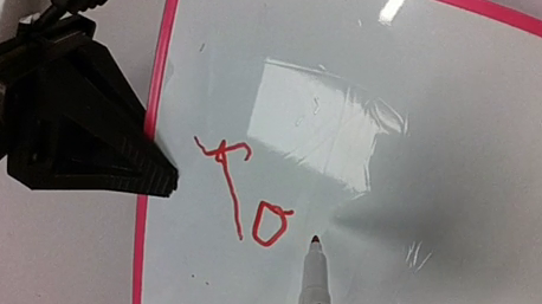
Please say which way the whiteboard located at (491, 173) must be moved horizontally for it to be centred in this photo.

Left

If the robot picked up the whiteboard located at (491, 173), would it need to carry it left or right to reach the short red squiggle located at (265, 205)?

Left

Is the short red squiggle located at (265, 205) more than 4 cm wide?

No

